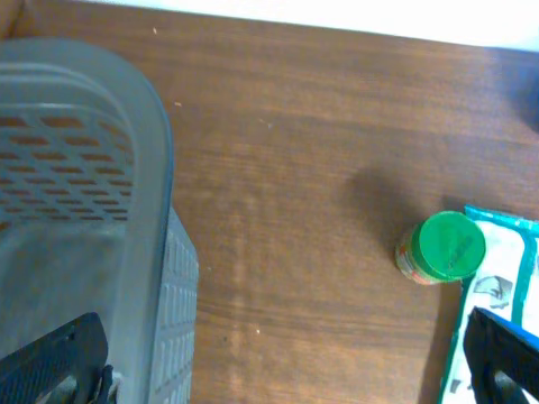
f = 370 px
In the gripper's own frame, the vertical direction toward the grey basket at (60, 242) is down.
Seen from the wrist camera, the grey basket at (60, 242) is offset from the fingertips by 26.0cm to the left.
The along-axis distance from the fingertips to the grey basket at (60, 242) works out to 28.0cm.
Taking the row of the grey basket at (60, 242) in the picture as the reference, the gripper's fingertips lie below it.
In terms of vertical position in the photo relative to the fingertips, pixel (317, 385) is further down.
